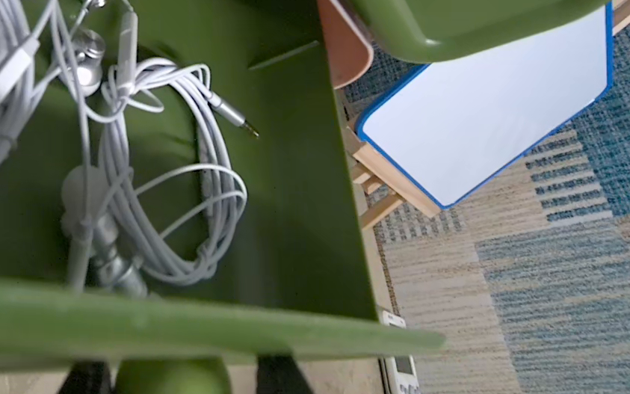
Not the pixel distance, the real one: how far is the point at column 211, row 41 from the point at column 135, row 14? Report lengths in m. No need to be exact. 0.05 metres
how far between the point at column 451, row 365 and the point at column 205, row 33
Report lengths in m. No need to be exact. 0.61 metres
What's the camera depth reading for the point at column 451, row 365? Report lengths in m. No need to be exact. 0.72 metres
Depth estimate for the point at column 135, row 14, please. Report lengths in m. No need to be exact. 0.16 metres
The point at column 396, row 41 nearer to the lens than the point at column 480, row 78? (yes/no) yes
Measure the point at column 480, row 78 to the point at column 307, row 158, straight line. Report lengths in m. No need to be exact. 0.29 metres
Tell me if the point at column 205, row 33 is nearer to the camera than 0.09 metres. (yes/no) no
